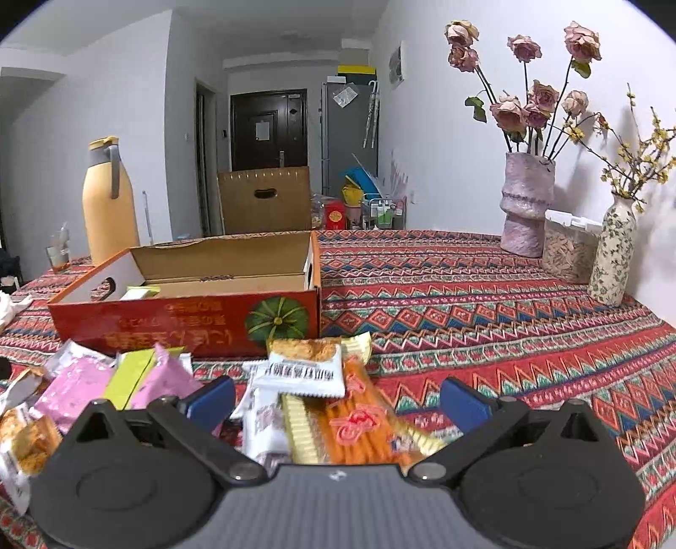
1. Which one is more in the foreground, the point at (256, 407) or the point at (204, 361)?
The point at (256, 407).
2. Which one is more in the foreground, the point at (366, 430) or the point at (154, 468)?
The point at (154, 468).
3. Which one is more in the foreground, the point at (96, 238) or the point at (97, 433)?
The point at (97, 433).
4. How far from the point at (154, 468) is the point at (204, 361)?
0.262 m.
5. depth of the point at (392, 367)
0.288 m.
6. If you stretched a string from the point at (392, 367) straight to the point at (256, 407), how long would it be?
0.137 m.
